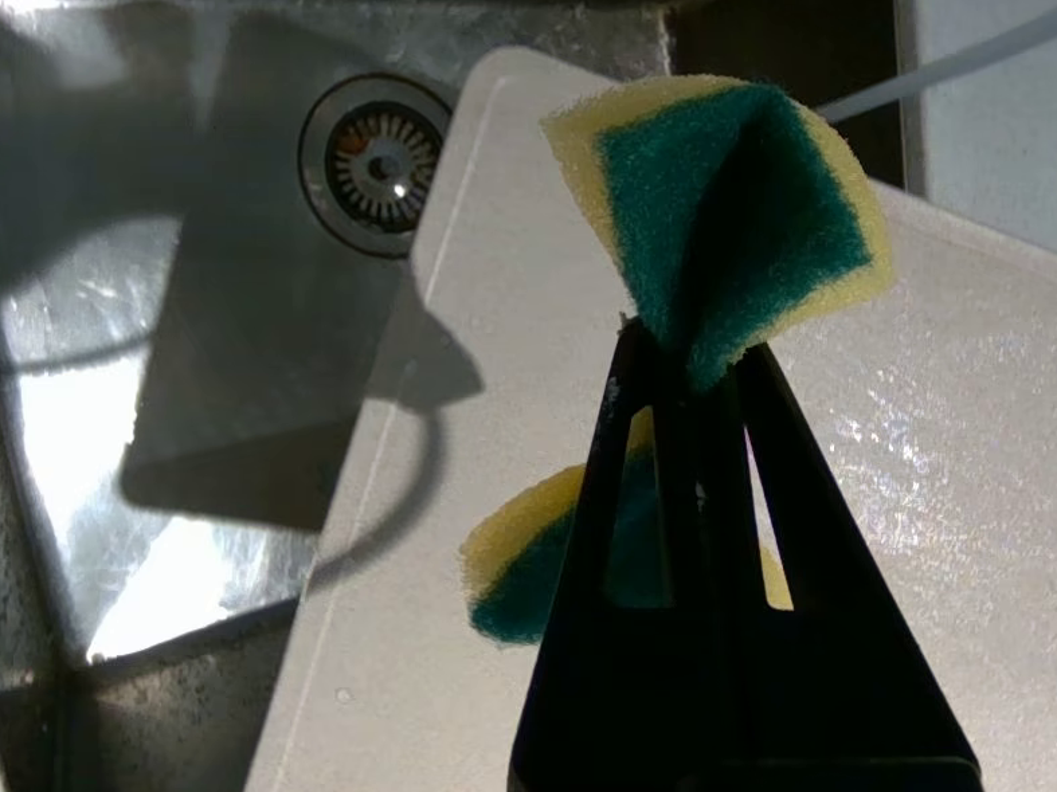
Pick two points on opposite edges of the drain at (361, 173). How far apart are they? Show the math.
Real size ≈ 11.1 cm
Opposite edges: (340, 238), (394, 77)
Apparent size = √((394 − 340)² + (238 − 77)²) = 170 px
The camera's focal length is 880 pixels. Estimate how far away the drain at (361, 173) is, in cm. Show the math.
Depth = focal length × real size ÷ apparent size = 880 × 11.1 ÷ 170 = 57.5 cm
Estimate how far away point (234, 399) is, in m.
0.538
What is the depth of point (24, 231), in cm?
47.5
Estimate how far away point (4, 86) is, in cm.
46.6
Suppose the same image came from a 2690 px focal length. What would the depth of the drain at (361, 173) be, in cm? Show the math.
Depth = focal length × real size ÷ apparent size = 2690 × 11.1 ÷ 170 = 175.6 cm
